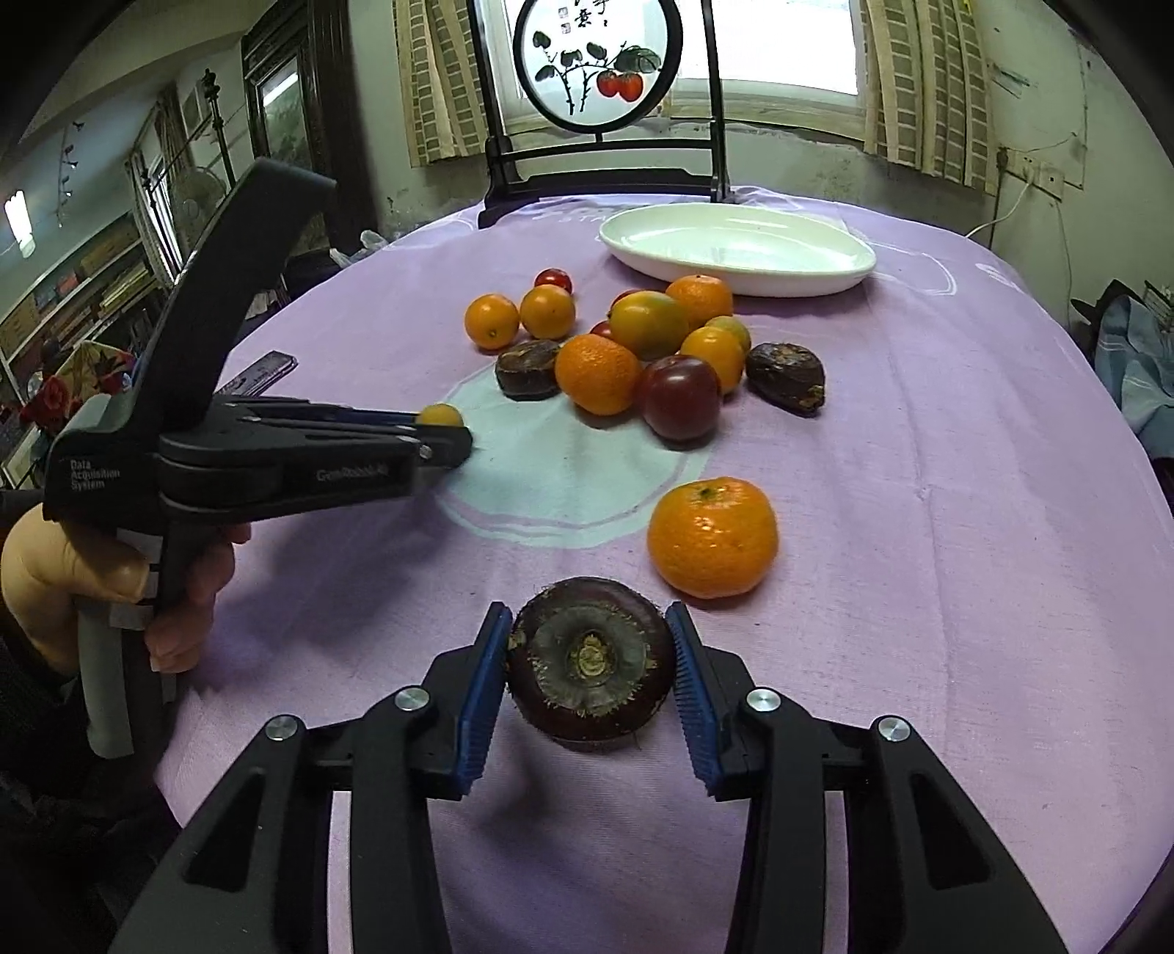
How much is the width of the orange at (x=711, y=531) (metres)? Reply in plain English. The real width of the orange at (x=711, y=531) is roughly 0.043 m.
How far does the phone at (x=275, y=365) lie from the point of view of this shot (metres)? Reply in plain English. Measured from the camera, the phone at (x=275, y=365) is 0.337 m away.
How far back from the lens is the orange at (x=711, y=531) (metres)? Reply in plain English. In this image, the depth of the orange at (x=711, y=531) is roughly 0.134 m.
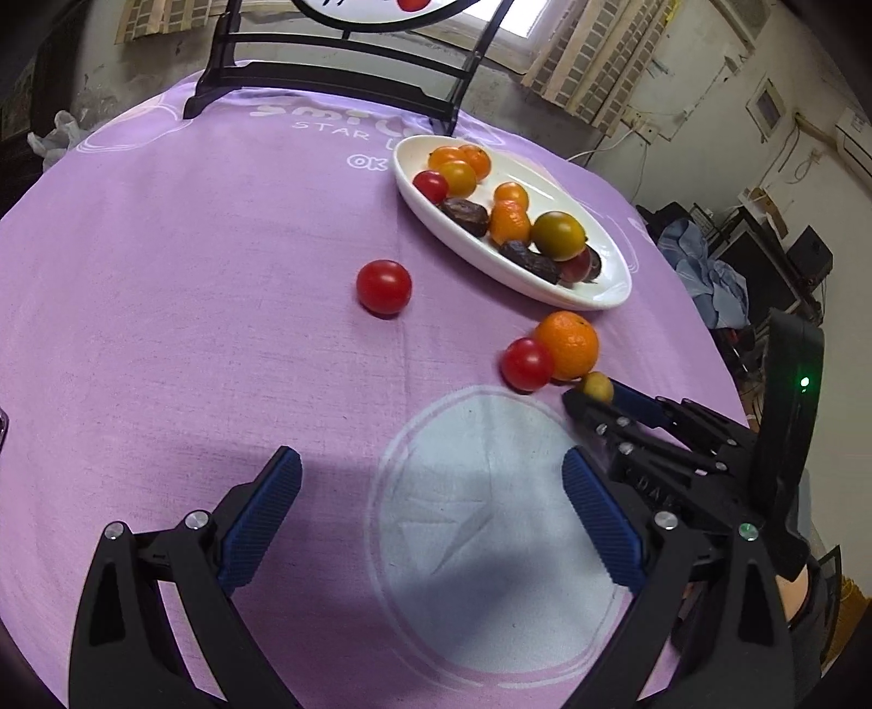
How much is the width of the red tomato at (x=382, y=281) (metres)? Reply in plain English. The real width of the red tomato at (x=382, y=281) is roughly 0.030 m.
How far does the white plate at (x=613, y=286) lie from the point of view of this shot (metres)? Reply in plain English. Measured from the camera, the white plate at (x=613, y=286) is 0.282 m away.
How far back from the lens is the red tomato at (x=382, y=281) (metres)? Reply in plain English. In this image, the depth of the red tomato at (x=382, y=281) is roughly 0.171 m.
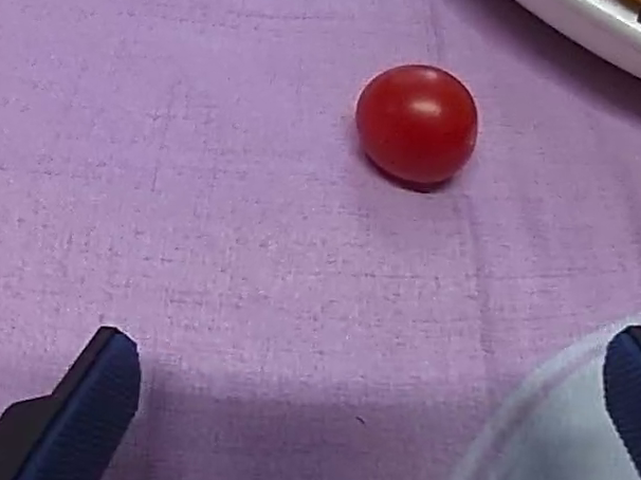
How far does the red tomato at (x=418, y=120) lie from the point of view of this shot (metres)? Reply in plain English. Measured from the camera, the red tomato at (x=418, y=120) is 0.157 m away.
